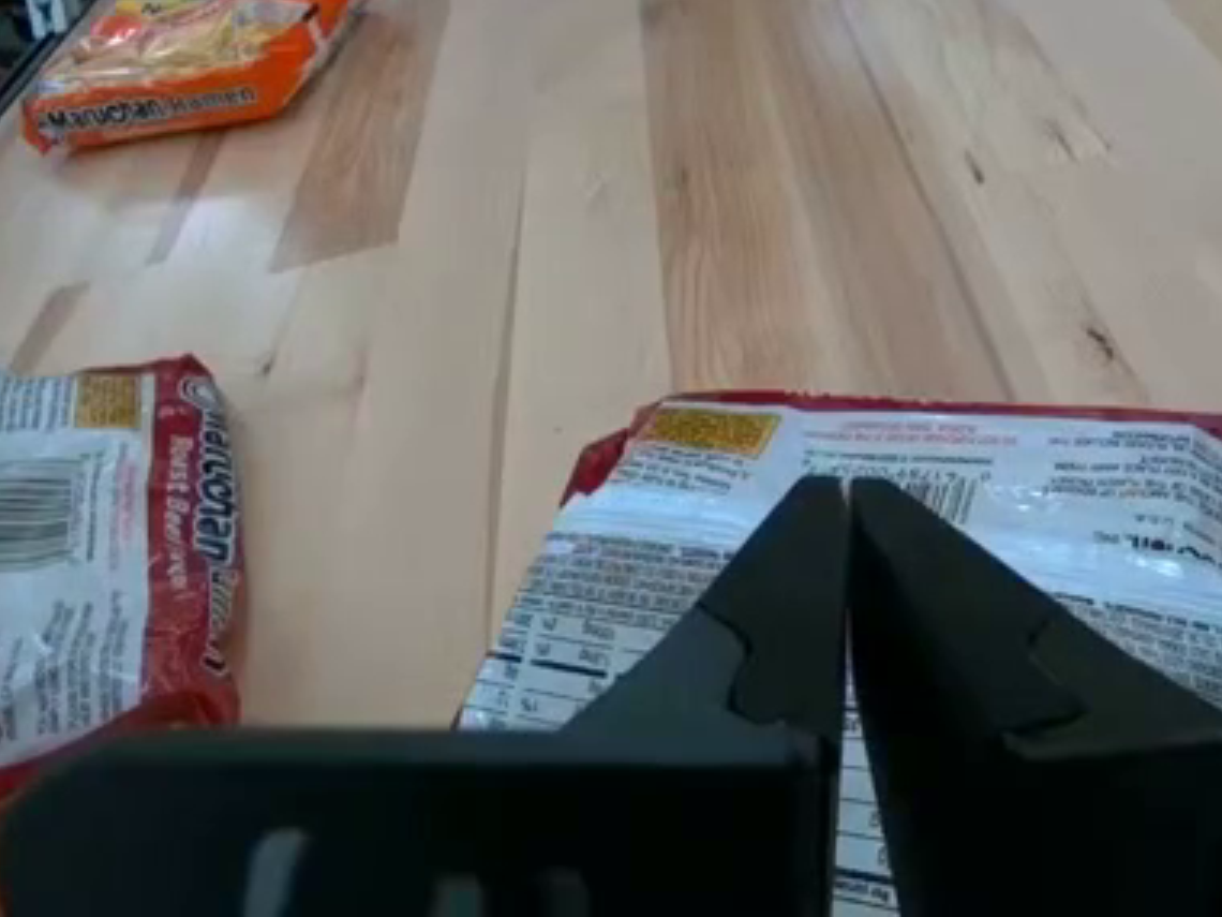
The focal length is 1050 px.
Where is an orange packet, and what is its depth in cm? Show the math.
Position in the image: (200, 53)
Edge pixels: (38, 86), (353, 22)
Apparent span = √((353 − 38)² + (86 − 22)²) = 321 px
Real span ≈ 13.5 cm
Depth = focal length × real span ÷ apparent span = 1050 × 13.5 ÷ 321 = 44.2 cm
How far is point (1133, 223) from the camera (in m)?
0.28
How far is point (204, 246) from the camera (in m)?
0.38
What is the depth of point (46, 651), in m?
0.23
